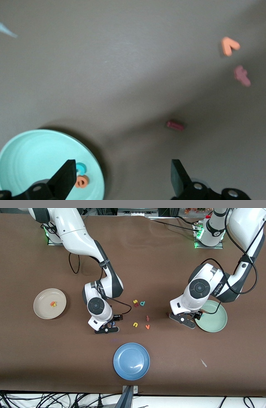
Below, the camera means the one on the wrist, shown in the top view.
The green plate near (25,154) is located 24.1 cm from the end effector's fingertips.
